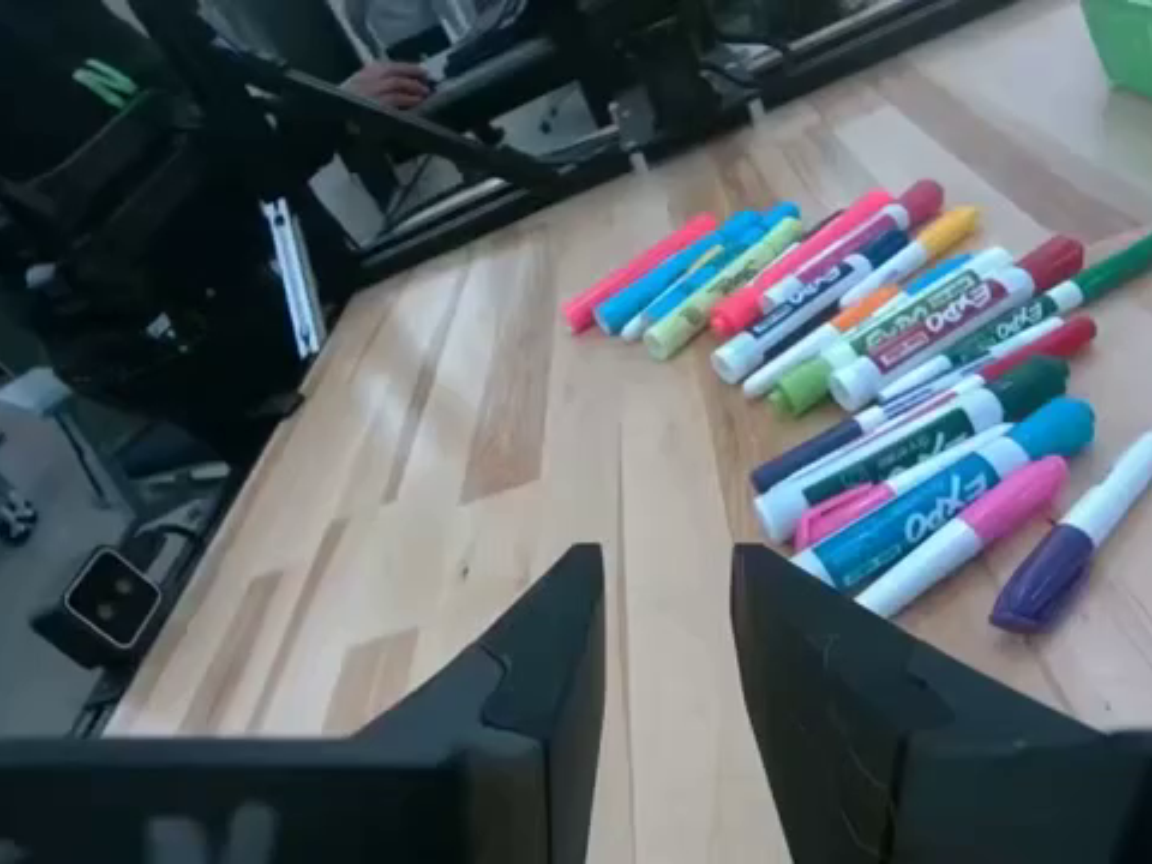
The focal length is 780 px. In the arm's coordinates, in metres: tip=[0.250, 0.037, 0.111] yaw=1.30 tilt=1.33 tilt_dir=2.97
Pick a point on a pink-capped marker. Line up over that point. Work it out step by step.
Pink-capped marker: at (992, 517)
Where the gripper would land: below the image
Gap right in the image ~ 0.074 m
Gap up in the image ~ 0.106 m
Image right, in the arm's axes = (cos(yaw), sin(yaw)) = (cos(1.30), sin(1.30)) = (0.267, 0.964)
Image up, in the arm's axes = (-sin(yaw), cos(yaw)) = (-0.964, 0.267)
Move = gap right * image right + gap up * image up = 0.074 * (0.267, 0.964) + 0.106 * (-0.964, 0.267) = (-0.082, 0.100) m
New position = tip + move = (0.250, 0.037) + (-0.082, 0.100) = (0.168, 0.137) m
Distance to move = sqrt((-0.082)**2 + 0.100**2) = 0.129 m
Already lined up (within 0.02 m)? 0.129 >= 0.02, so no
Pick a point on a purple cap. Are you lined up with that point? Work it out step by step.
Purple cap: at (1052, 572)
Where the gripper would land: below the image
Gap right in the image ~ 0.081 m
Gap up in the image ~ 0.079 m
Image right, in the arm's axes = (cos(yaw), sin(yaw)) = (cos(1.30), sin(1.30)) = (0.267, 0.964)
Image up, in the arm's axes = (-sin(yaw), cos(yaw)) = (-0.964, 0.267)
Move = gap right * image right + gap up * image up = 0.081 * (0.267, 0.964) + 0.079 * (-0.964, 0.267) = (-0.055, 0.099) m
New position = tip + move = (0.250, 0.037) + (-0.055, 0.099) = (0.195, 0.136) m
Distance to move = sqrt((-0.055)**2 + 0.099**2) = 0.113 m
Lined up (within 0.02 m)? 0.113 >= 0.02, so no
